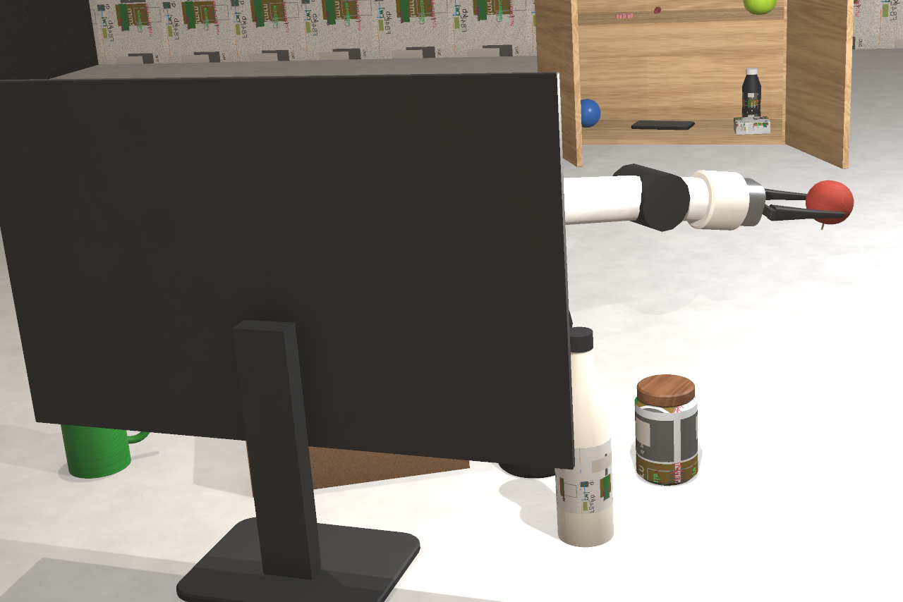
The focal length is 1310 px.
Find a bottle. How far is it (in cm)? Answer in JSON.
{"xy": [592, 456], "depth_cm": 134.3}
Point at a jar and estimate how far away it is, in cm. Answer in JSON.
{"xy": [666, 429], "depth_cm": 146.7}
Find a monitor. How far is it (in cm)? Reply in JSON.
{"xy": [295, 285], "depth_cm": 125.4}
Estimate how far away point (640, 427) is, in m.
1.487
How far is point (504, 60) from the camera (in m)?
4.718
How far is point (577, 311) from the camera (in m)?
2.083
